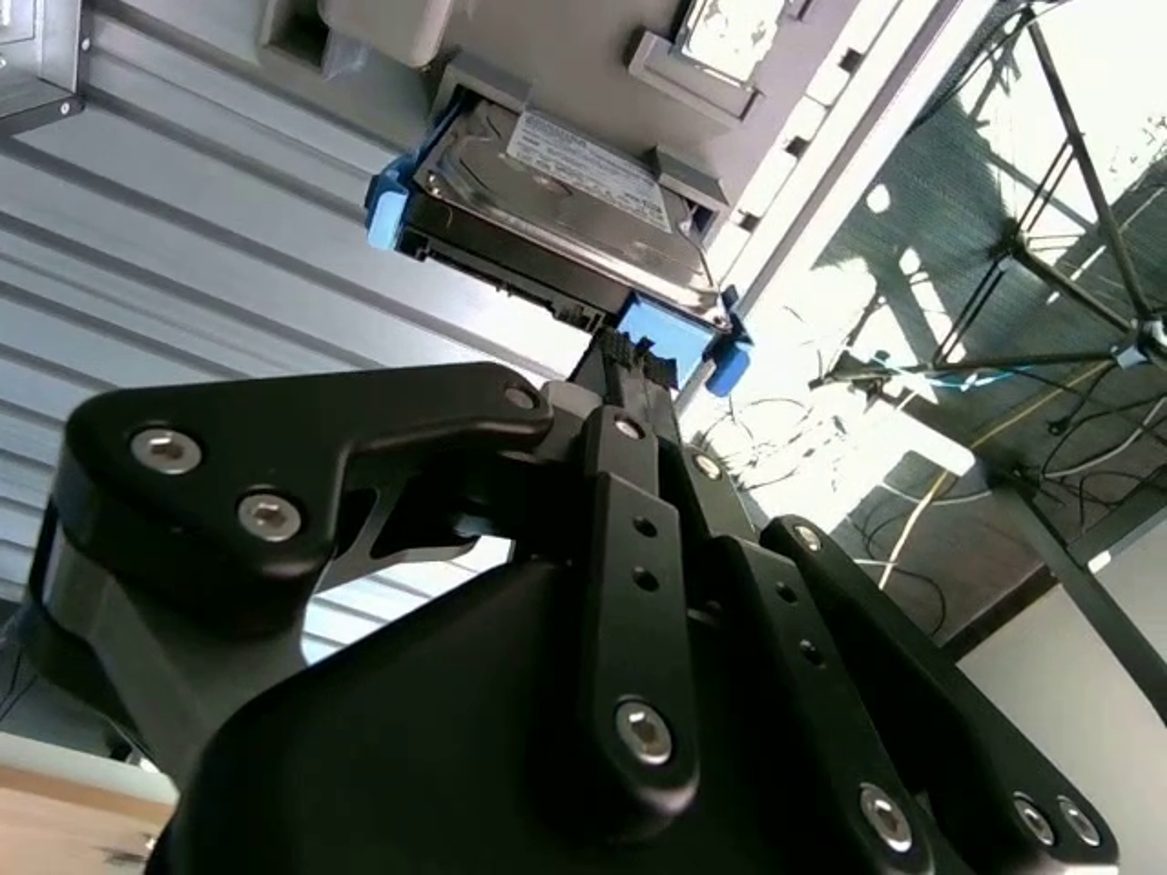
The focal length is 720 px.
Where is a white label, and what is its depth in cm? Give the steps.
Pixel: (544, 146)
Edges: (515, 132), (664, 205)
Size in the image = sqrt((664 - 515)^2 + (205 - 132)^2) = 166 px
Actual size ≈ 6.1 cm
Depth = focal length * actual size / size in the image = 720 * 6.1 / 166 = 26.5 cm
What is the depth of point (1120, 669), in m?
1.36
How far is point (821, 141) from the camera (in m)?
0.33
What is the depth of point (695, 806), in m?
0.07
